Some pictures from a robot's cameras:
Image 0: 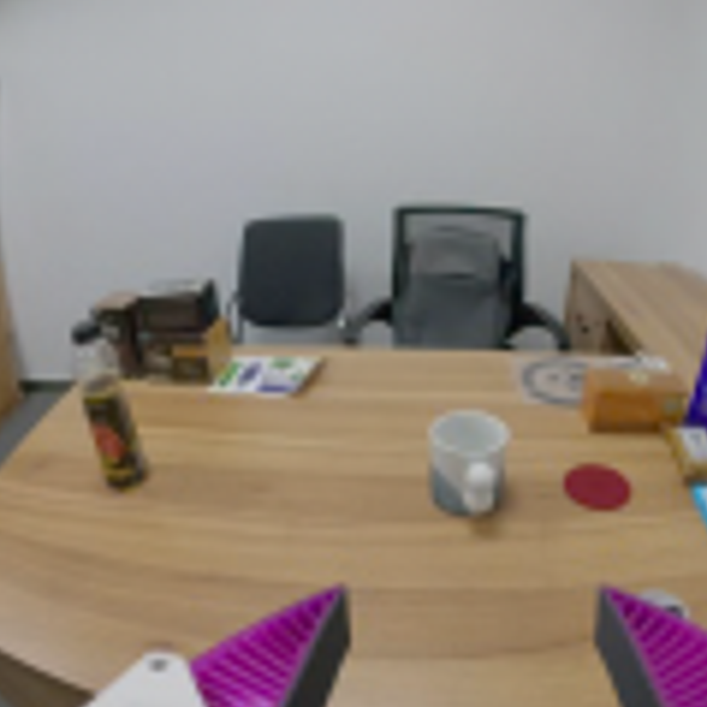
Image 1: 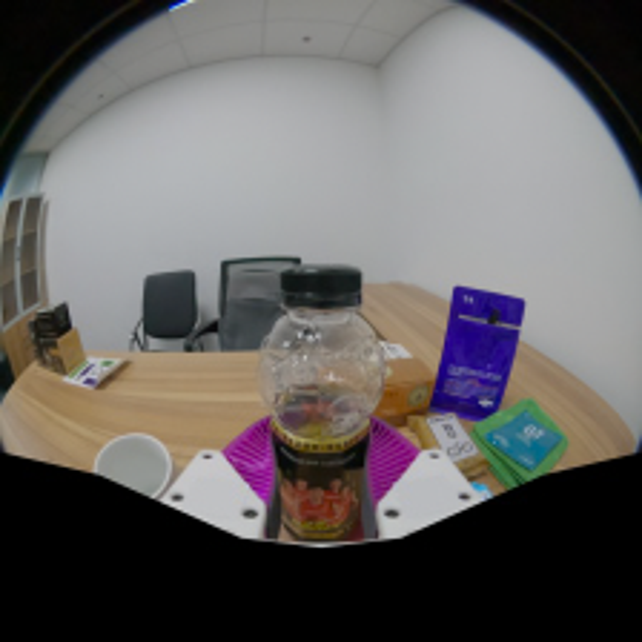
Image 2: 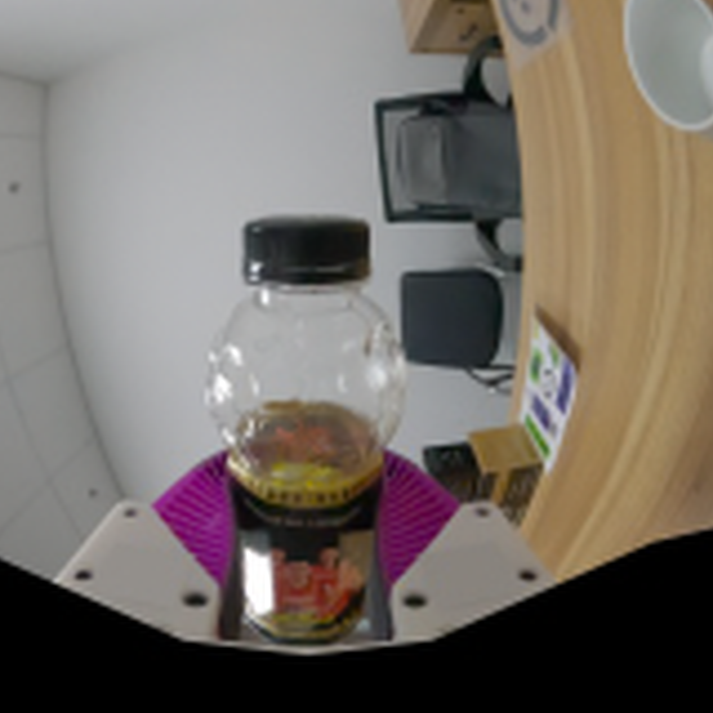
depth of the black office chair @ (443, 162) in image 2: 98.9 centimetres.
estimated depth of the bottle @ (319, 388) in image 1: 9.0 centimetres.
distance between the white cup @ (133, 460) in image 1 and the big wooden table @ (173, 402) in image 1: 20.2 centimetres.
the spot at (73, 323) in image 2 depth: 174.3 centimetres.
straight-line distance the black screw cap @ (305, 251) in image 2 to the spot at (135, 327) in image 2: 199.3 centimetres.
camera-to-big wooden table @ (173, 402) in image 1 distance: 35.4 centimetres.
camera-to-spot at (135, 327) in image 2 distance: 175.1 centimetres.
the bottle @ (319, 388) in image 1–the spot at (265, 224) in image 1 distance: 158.2 centimetres.
